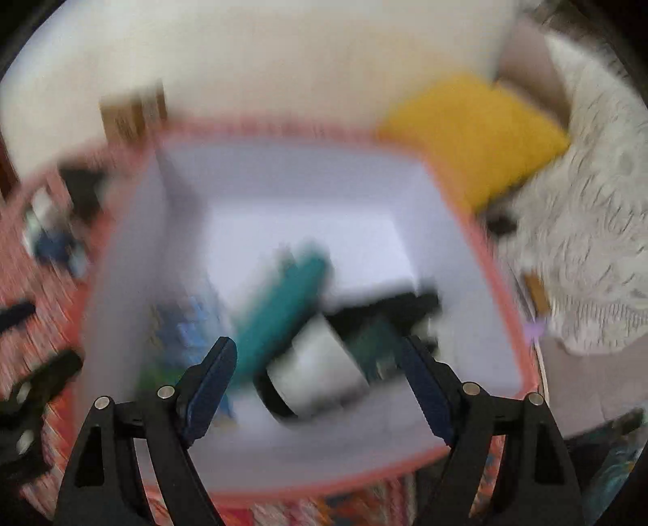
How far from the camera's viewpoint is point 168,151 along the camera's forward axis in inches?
9.22

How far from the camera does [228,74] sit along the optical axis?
1.416ft

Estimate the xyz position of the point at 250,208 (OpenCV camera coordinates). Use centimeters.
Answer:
(-9.3, -9.5, 34.1)

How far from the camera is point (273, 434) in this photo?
0.701 ft

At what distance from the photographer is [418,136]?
46.2cm

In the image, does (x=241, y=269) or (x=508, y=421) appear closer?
(x=508, y=421)

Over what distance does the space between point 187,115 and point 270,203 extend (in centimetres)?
44.4

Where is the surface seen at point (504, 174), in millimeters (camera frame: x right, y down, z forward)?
(363, -194, 356)

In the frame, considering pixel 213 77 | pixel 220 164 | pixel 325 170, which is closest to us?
pixel 220 164

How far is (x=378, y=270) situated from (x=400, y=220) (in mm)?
96

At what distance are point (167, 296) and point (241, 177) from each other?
175mm

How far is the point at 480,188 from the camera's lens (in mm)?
384

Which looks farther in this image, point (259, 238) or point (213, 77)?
point (213, 77)

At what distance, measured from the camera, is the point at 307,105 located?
1.786ft

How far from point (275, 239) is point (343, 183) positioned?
122mm

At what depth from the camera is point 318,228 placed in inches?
13.90

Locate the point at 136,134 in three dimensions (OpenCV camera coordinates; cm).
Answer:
(-38.7, -30.5, 37.5)

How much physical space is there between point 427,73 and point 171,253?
0.731 metres

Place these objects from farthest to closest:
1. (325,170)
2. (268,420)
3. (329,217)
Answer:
(329,217) → (325,170) → (268,420)

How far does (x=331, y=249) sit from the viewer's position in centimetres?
33.9

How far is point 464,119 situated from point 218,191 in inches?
19.85

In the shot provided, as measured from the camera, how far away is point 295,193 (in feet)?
1.109
